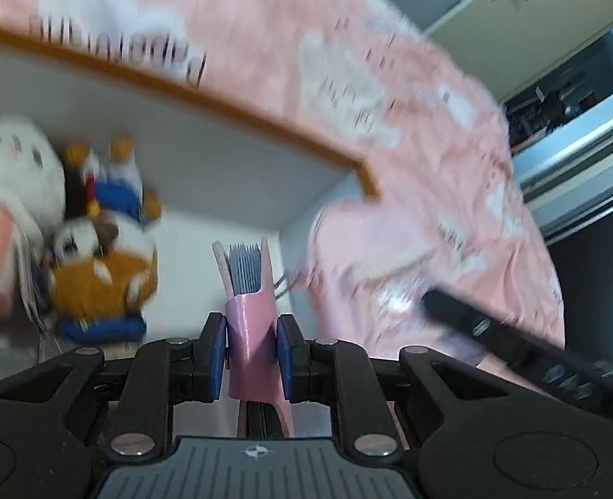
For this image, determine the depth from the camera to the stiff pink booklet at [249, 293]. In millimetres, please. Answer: 140
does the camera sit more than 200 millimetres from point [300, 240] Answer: yes
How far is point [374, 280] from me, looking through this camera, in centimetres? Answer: 21.4
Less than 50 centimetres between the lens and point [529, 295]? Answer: no
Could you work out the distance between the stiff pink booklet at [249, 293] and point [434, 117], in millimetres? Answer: 780
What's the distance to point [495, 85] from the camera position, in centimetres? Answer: 215.4
